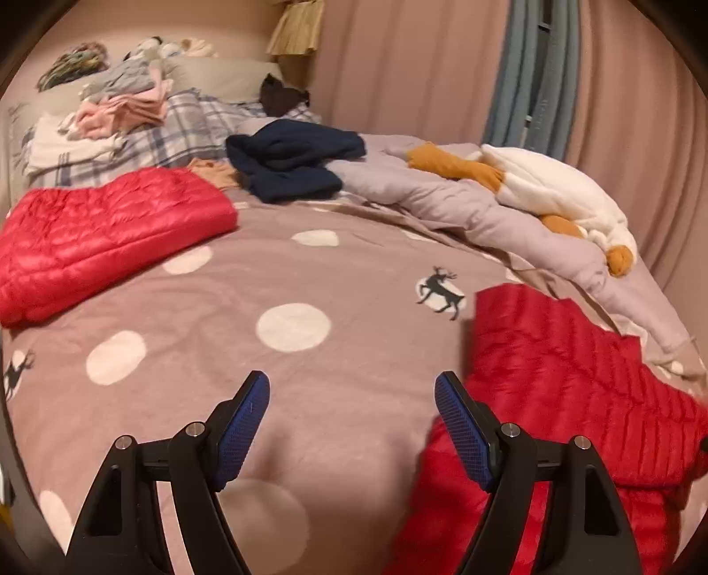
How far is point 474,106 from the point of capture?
91.5 centimetres

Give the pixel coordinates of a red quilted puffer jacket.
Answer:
(571, 398)

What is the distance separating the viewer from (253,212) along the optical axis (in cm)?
44.0

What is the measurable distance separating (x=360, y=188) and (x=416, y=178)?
126 mm

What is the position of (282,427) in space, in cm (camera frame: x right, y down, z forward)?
(-5.0, 8.7, 17.4)

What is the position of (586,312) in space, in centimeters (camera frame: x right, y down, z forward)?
(40.6, 1.4, 34.5)

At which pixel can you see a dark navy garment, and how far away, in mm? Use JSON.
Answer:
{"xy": [291, 159], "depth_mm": 537}

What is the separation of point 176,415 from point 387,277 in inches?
11.11

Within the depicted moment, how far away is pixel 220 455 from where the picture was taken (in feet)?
0.201

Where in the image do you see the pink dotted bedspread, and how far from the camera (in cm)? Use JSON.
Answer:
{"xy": [309, 283], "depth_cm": 31.3}

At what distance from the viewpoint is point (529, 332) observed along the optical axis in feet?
0.630

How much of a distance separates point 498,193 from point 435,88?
852mm

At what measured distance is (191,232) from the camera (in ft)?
1.045

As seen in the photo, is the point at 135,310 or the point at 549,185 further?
the point at 549,185

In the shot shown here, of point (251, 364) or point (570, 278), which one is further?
point (570, 278)

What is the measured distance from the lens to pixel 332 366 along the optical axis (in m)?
0.225

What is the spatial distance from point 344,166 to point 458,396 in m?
0.617

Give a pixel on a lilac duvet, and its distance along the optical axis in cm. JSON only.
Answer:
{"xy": [465, 207], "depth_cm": 45.6}

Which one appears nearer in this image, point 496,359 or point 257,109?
point 496,359

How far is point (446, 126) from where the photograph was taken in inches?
40.78

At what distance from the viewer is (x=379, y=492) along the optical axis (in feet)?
0.477
